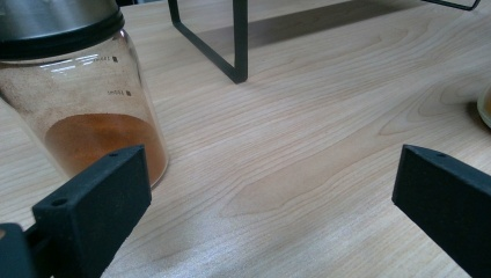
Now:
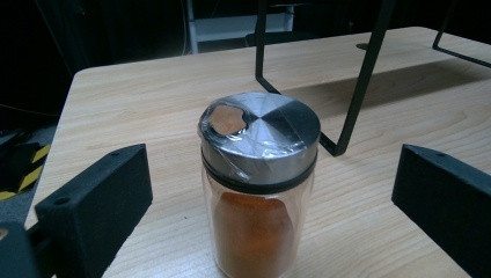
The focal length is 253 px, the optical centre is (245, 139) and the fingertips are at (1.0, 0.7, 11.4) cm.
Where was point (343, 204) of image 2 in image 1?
[233, 123]
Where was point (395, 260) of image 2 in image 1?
[274, 165]
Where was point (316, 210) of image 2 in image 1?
[202, 131]
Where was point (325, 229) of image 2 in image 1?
[207, 147]
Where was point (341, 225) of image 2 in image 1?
[225, 141]
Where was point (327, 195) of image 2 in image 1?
[218, 117]
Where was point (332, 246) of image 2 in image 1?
[211, 160]
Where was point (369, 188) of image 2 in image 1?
[266, 106]
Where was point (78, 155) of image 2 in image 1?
out of view
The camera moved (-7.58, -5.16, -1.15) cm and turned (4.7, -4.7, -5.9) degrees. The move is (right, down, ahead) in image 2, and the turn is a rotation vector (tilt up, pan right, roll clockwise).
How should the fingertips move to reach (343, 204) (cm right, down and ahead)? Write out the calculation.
Match in image 1: (233, 123)
Lens distortion: small
Corrected for the turn = (233, 123) rotated by (-4.7, 4.7, 5.9) degrees = (254, 144)
Disparity in x = 254 - 343 = -89 px
Pixels from centre = 254 - 245 = 9 px
Depth = (focal length * move right - pixels from centre * move ahead) / disparity = (253 * (-7.58) - 9 * (-1.15)) / (-89) = (-1917.74 - (-10.35)) / (-89) = -1907.39 / (-89) = 21.4 cm
Right of the camera = (x - centre x) * depth / focal length = (343 - 245) * 21.4 / 253 = 8.3 cm
Down from the camera = (y - centre y) * depth / focal length = (204 - 139) * 21.4 / 253 = 5.5 cm
From the fingertips = (right, down, depth) - fingertips = (8.3, 5.5, 21.4) - (1.0, 0.7, 11.4) = (7.3, 4.8, 10.0) cm
Between the fingers? no
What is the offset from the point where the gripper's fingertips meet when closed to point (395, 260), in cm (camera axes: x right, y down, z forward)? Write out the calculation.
Match in image 1: (274, 165)
Lens distortion: small
Corrected for the turn = (274, 165) rotated by (-4.7, 4.7, 5.9) degrees = (292, 191)
Disparity in x = 292 - 395 = -103 px
Pixels from centre = 292 - 245 = 47 px
Depth = (focal length * move right - pixels from centre * move ahead) / disparity = (253 * (-7.58) - 47 * (-1.15)) / (-103) = (-1917.74 - (-54.05)) / (-103) = -1863.69 / (-103) = 18.1 cm
Right of the camera = (x - centre x) * depth / focal length = (395 - 245) * 18.1 / 253 = 10.7 cm
Down from the camera = (y - centre y) * depth / focal length = (260 - 139) * 18.1 / 253 = 8.7 cm
From the fingertips = (right, down, depth) - fingertips = (10.7, 8.7, 18.1) - (1.0, 0.7, 11.4) = (9.7, 8.0, 6.7) cm
Between the fingers? no
